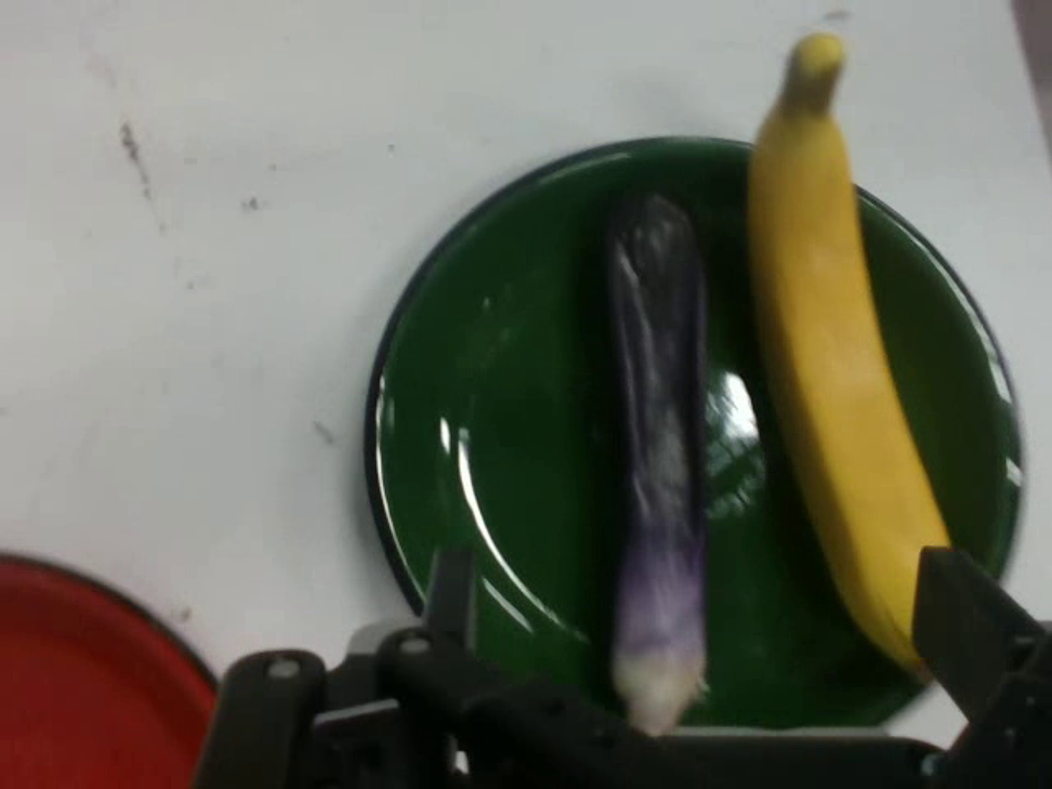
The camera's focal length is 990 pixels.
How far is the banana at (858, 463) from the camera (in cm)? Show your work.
Actual size: about 18.9 cm
Edges: (779, 94), (902, 666)
Size in the image = sqrt((902 - 779)^2 + (666 - 94)^2) = 585 px
Depth = focal length * actual size / size in the image = 990 * 18.9 / 585 = 32.0 cm
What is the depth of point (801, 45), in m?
0.327
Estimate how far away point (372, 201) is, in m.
0.410
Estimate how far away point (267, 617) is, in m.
0.357
